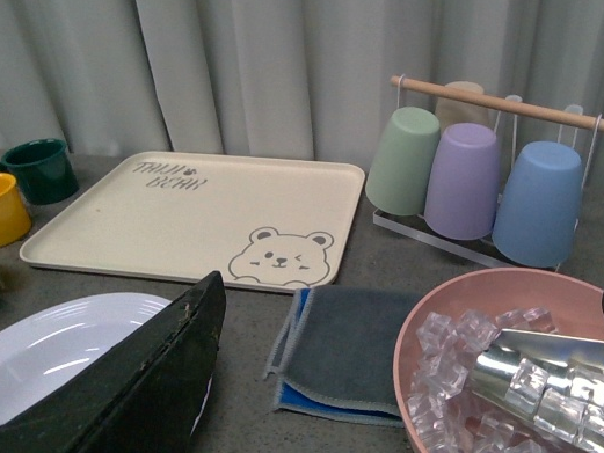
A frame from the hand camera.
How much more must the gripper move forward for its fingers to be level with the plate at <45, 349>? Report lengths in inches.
7.9

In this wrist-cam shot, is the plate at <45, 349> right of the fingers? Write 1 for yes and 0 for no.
0

